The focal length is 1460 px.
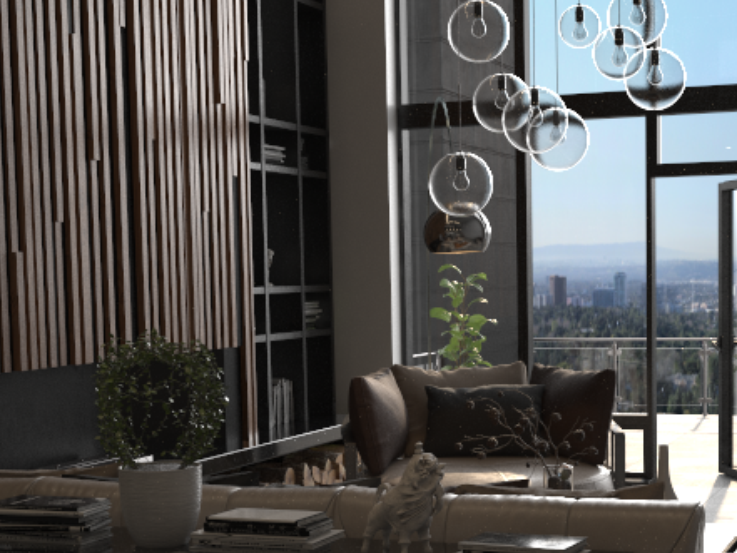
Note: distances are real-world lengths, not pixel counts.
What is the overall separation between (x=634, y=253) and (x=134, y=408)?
338 cm

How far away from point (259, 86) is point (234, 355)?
172 centimetres

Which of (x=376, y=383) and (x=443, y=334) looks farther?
(x=443, y=334)

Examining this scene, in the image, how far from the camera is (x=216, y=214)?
809cm

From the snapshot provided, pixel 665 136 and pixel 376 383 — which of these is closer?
pixel 376 383

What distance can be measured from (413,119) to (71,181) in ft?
11.4

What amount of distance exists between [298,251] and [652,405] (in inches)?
97.1

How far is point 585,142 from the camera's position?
5.58 meters

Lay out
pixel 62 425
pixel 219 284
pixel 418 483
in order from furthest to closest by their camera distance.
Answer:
pixel 219 284 → pixel 62 425 → pixel 418 483

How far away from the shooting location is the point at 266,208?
953 cm

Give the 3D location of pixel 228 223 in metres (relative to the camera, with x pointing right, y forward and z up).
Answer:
(-0.77, 8.21, 0.29)

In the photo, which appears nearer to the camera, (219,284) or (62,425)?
(62,425)

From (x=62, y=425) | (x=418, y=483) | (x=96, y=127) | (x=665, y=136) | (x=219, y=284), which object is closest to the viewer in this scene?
(x=418, y=483)

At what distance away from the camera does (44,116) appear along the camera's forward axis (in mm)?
6674

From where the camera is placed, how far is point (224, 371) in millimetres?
8202

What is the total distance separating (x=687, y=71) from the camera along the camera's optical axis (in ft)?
30.2

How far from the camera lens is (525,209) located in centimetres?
952

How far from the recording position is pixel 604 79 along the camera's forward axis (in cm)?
942

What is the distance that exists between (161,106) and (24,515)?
3954mm

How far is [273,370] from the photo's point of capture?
9522 millimetres

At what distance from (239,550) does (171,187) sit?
423 cm

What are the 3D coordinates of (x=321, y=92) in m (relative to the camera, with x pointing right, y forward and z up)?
(-0.30, 9.86, 1.21)

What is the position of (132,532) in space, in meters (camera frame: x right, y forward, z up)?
(-0.61, 3.78, -0.66)
